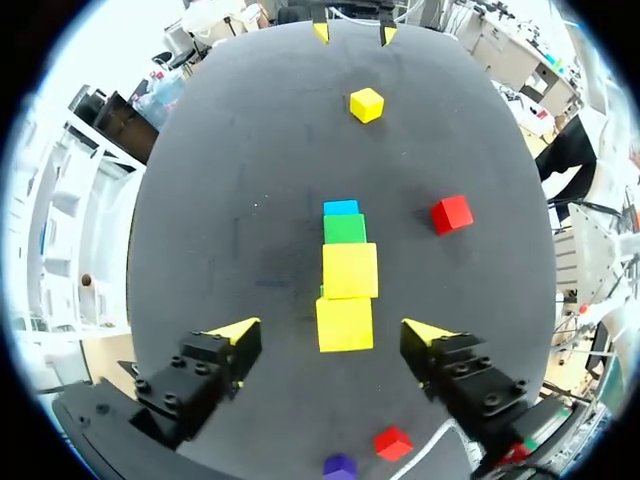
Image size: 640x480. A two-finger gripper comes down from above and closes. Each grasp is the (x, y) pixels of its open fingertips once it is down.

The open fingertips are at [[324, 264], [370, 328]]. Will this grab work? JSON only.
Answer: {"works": false, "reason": "too_narrow"}

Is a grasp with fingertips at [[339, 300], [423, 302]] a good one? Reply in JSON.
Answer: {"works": false, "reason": "finger_hits_object"}

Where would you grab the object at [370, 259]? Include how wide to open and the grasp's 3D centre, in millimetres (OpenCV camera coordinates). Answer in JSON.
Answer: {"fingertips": [[305, 296], [384, 296]], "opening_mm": 56, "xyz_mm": [11, 36, 144]}

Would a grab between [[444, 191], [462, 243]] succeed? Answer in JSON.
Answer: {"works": true}

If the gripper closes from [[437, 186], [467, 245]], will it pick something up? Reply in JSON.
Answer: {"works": true}

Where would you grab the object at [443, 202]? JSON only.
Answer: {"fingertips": [[438, 198], [455, 238]]}

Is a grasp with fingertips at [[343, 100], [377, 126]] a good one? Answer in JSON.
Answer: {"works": true}

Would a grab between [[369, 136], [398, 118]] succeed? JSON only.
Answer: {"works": false, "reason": "misses"}

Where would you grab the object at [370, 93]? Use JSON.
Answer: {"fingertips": [[350, 94], [389, 125]]}

